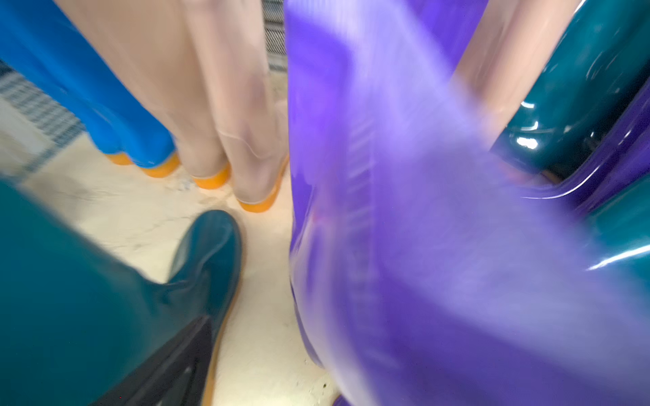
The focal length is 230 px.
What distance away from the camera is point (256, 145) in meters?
0.27

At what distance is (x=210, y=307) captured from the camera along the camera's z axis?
25.0cm

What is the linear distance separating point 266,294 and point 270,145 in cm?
18.0

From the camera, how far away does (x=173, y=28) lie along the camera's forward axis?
0.23 metres

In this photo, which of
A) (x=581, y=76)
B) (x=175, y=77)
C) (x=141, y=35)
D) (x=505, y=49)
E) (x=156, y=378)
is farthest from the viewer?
(x=581, y=76)

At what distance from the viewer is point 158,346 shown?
0.495ft

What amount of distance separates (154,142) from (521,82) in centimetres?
45.6

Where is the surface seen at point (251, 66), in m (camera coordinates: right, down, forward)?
(-0.061, -0.109, 0.198)

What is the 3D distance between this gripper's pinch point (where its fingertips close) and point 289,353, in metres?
0.20

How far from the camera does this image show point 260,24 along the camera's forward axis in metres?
0.19

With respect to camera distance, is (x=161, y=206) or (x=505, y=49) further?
(x=161, y=206)

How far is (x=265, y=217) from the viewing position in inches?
13.99

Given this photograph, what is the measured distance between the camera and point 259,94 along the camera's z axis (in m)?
0.23

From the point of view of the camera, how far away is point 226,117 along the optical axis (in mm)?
212

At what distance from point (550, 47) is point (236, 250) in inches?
14.11

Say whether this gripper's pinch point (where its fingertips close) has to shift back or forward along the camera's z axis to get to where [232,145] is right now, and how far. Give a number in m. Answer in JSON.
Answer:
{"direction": "forward", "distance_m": 0.150}

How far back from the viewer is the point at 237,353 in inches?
10.22

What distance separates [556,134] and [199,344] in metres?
0.50

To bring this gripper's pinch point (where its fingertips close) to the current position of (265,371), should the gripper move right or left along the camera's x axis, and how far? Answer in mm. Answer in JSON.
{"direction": "left", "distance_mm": 62}

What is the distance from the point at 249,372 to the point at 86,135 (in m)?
0.52

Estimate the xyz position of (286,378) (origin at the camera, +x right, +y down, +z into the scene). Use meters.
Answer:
(-0.038, 0.181, 0.249)

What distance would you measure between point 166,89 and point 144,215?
20.0 centimetres

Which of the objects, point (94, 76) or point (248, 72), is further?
point (94, 76)

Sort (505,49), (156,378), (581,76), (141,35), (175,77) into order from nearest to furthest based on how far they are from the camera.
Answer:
(156,378)
(505,49)
(141,35)
(175,77)
(581,76)

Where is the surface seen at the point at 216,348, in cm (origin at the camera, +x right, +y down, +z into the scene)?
(-12.0, 15.8, 26.1)

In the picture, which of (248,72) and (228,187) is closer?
(248,72)

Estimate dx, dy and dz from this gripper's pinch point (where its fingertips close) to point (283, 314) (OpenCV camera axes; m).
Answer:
(-0.047, 0.080, 0.187)
